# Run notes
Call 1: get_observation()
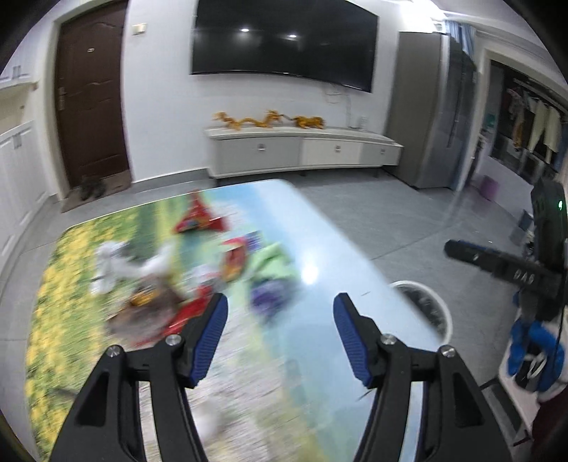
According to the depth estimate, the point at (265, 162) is 141.5 cm from the camera.
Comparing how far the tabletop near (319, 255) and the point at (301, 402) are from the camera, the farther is the tabletop near (319, 255).
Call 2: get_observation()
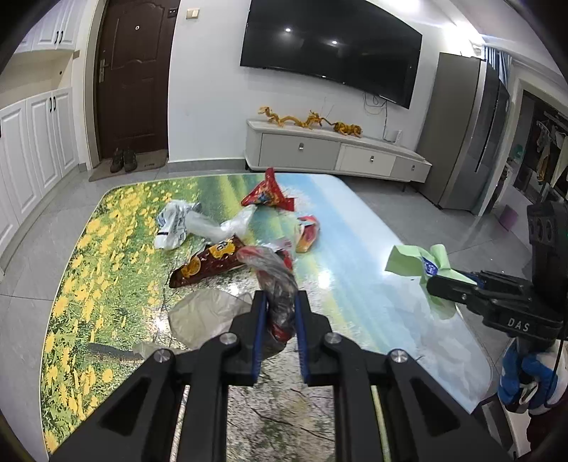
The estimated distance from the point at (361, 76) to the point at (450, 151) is 114.0 cm.
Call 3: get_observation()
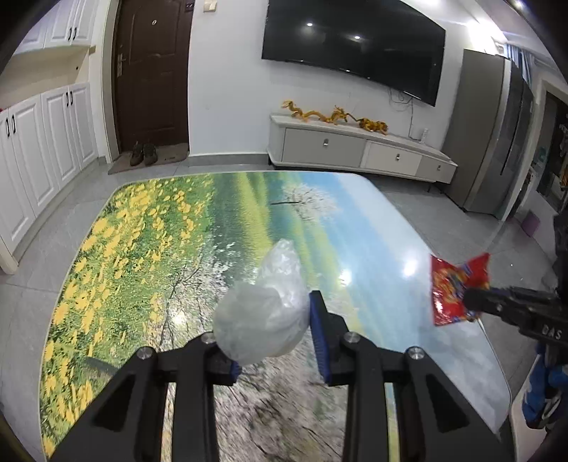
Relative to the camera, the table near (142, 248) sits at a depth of 25.5 cm.
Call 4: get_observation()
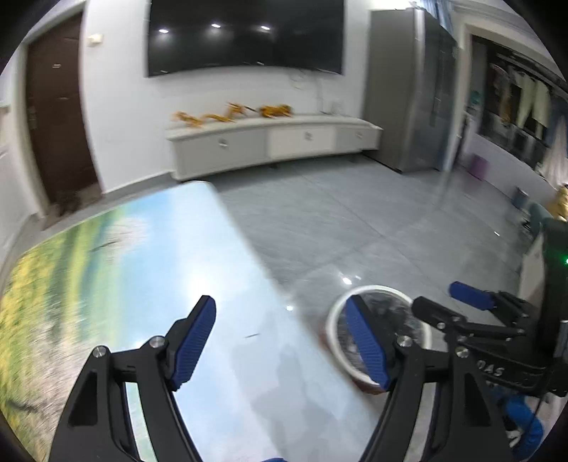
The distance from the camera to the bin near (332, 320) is 41.8 cm.
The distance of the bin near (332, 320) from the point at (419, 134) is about 205.0 cm.
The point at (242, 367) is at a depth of 17.2 cm.
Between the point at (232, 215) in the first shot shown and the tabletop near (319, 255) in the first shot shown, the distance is 17.7 cm.
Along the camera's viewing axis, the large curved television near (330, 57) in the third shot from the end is 114.8 cm out.
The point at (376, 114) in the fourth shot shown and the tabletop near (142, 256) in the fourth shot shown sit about 224.4 cm from each other.
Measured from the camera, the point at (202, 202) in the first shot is 33.4 cm away.
